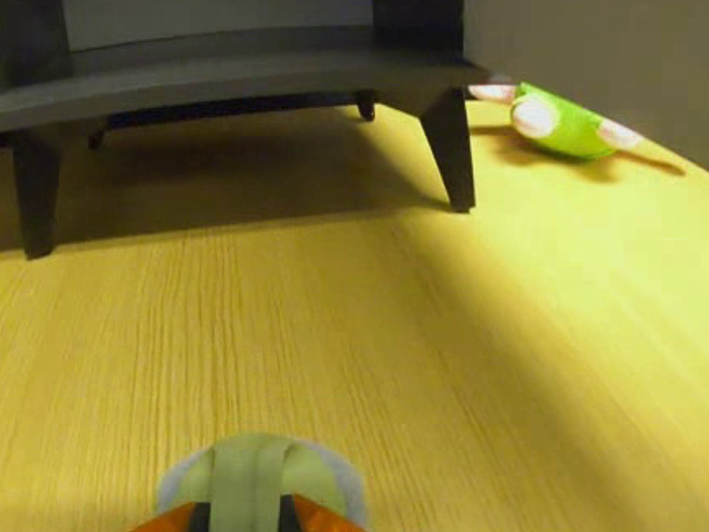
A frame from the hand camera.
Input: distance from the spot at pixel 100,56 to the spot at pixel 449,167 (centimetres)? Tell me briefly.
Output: About 33.8 cm.
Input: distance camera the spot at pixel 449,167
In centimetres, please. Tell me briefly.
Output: About 38.7 cm.
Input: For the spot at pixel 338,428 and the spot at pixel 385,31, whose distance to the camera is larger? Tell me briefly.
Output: The more distant is the spot at pixel 385,31.
